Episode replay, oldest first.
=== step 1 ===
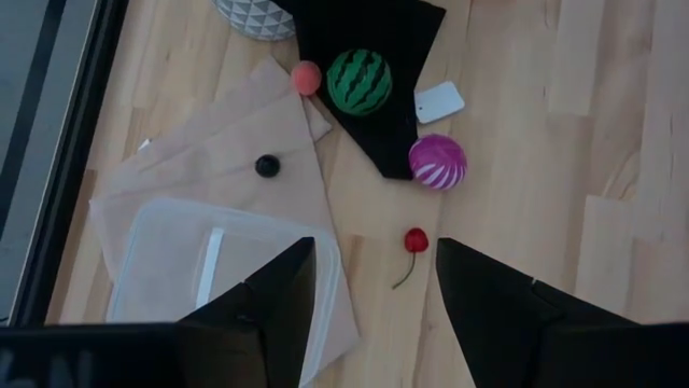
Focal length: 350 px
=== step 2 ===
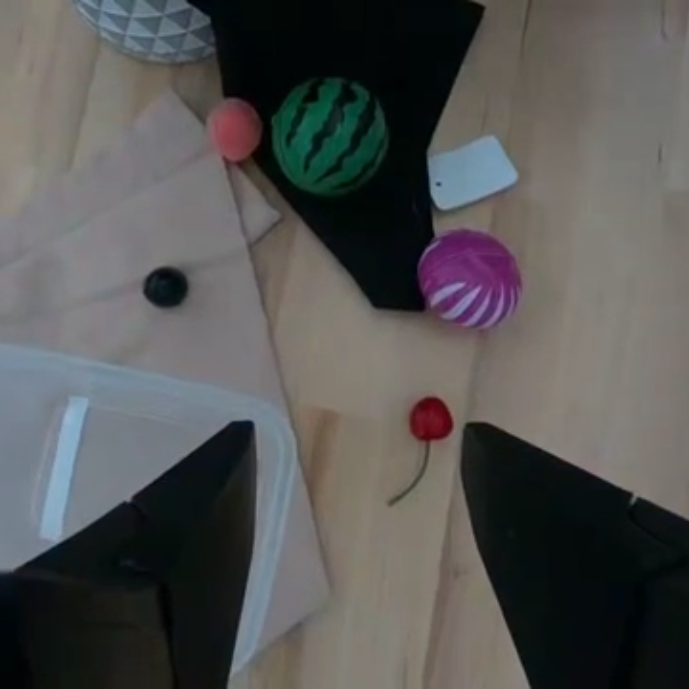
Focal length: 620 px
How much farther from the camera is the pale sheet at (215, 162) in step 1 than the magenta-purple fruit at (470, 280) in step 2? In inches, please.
2.3
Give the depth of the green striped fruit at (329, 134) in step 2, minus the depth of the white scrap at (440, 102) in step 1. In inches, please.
-1.9
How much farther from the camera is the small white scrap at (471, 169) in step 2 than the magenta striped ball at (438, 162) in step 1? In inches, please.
2.0
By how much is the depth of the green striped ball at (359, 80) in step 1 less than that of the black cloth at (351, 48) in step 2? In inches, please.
2.2
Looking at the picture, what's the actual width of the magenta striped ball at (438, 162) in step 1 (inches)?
2.0
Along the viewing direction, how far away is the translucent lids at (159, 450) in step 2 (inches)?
13.9
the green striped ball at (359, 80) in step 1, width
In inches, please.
2.4
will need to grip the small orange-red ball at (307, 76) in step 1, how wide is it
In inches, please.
1.1
